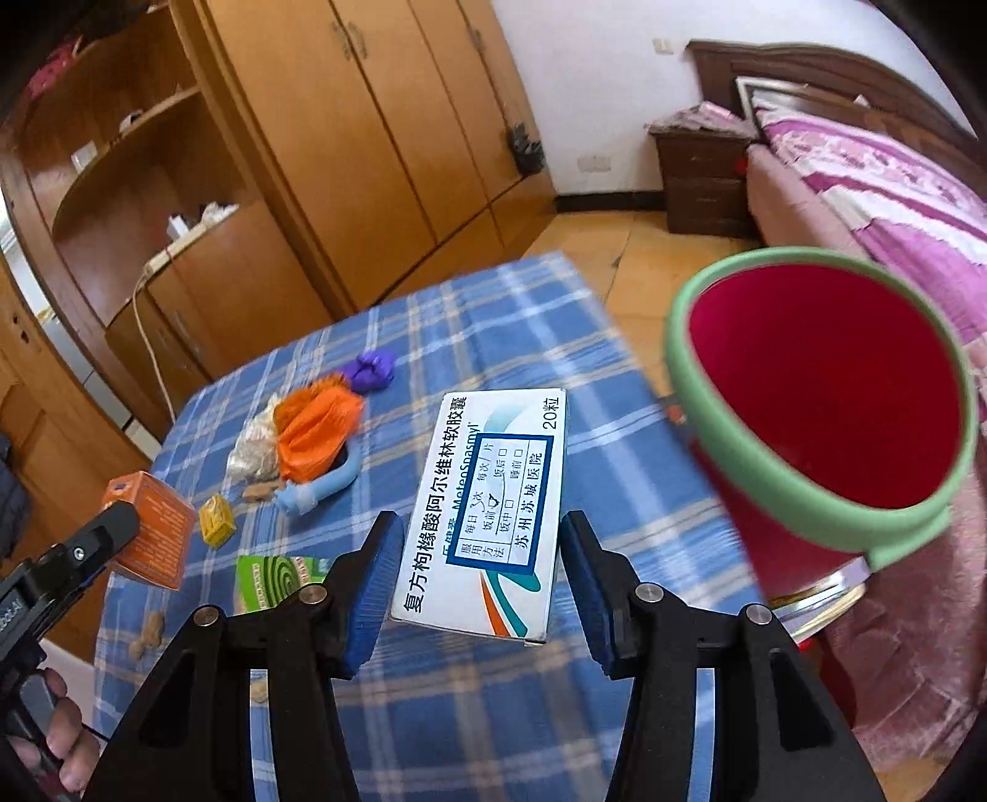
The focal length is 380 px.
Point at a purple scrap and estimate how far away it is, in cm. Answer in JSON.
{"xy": [371, 371], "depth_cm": 28.9}
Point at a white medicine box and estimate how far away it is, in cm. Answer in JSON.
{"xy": [494, 512], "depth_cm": 11.3}
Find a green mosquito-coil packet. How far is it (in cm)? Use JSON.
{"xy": [278, 577], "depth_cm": 19.2}
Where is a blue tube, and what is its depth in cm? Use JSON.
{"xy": [321, 491], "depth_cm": 21.6}
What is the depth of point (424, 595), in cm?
10.3
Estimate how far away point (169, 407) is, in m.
0.55
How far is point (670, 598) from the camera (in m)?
0.07
